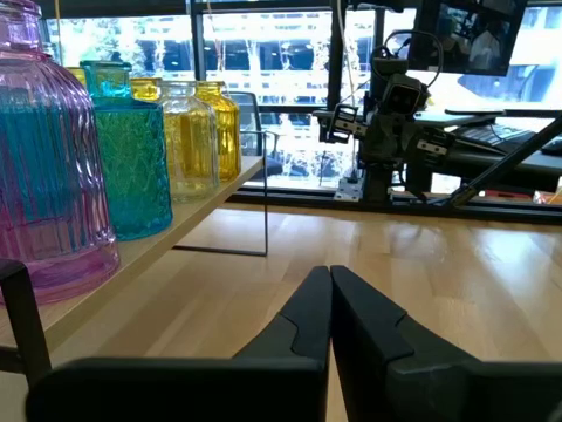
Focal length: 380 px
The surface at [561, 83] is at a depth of 280.3 centimeters.
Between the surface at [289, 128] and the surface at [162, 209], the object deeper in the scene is the surface at [289, 128].
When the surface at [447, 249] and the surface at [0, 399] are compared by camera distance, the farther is the surface at [447, 249].
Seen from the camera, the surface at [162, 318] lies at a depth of 41.7 centimeters.
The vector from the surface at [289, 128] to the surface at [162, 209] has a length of 311.2 centimeters.
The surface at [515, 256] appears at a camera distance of 56.1 centimeters.
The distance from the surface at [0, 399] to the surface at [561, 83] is 360.9 centimeters.
